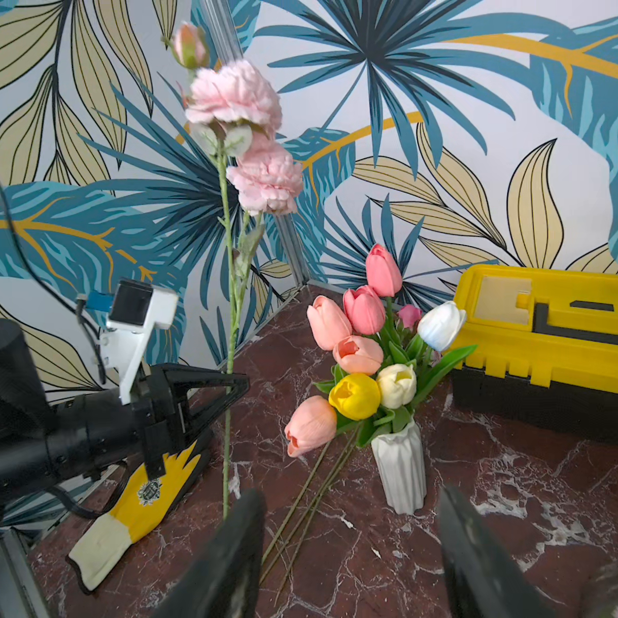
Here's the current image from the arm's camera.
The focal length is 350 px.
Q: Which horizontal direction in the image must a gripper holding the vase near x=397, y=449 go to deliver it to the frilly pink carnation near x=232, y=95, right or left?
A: Left
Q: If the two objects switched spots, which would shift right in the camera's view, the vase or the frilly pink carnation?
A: The frilly pink carnation
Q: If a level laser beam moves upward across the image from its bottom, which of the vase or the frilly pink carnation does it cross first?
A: The vase
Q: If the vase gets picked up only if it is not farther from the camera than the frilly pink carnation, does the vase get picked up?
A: No
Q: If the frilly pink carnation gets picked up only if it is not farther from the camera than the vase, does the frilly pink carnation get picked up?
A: Yes
